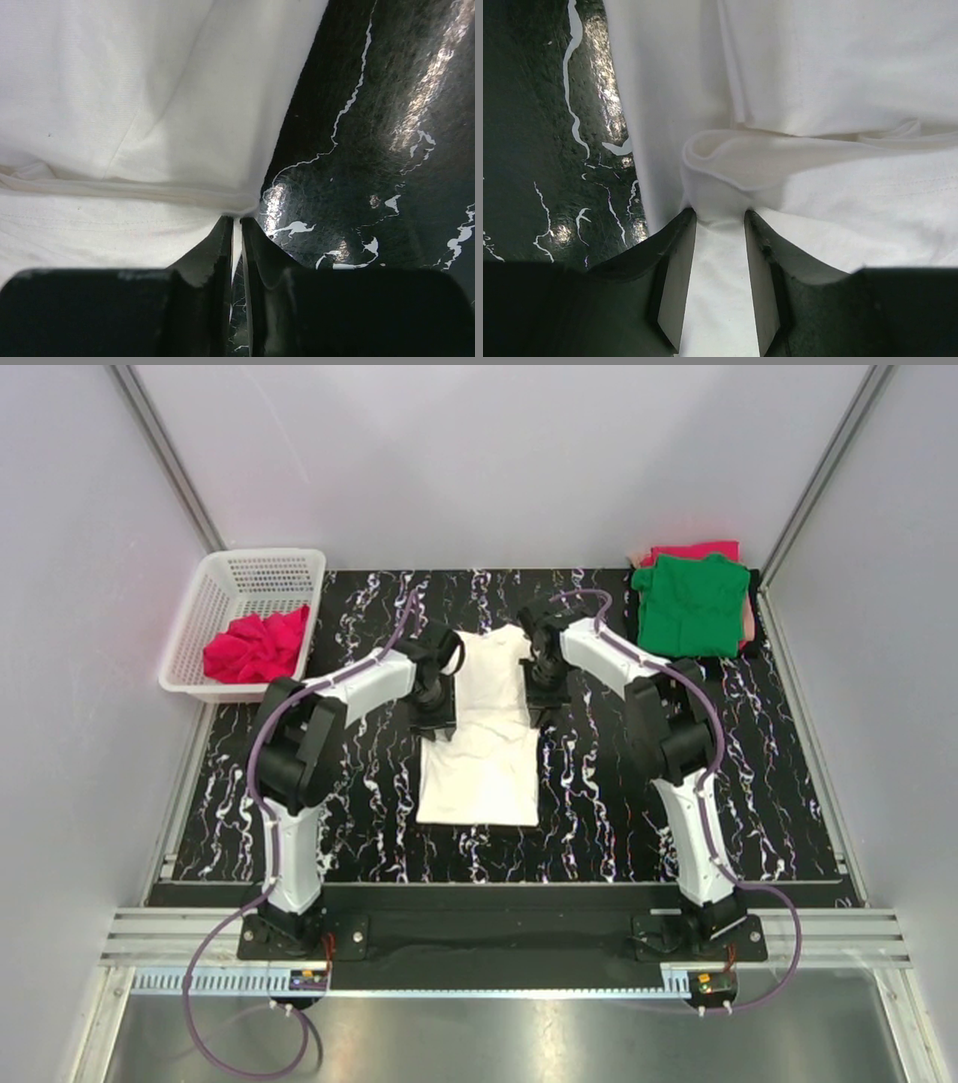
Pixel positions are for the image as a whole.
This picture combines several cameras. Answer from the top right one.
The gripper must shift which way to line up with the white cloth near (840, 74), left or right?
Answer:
Right
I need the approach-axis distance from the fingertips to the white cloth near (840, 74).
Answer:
20 mm
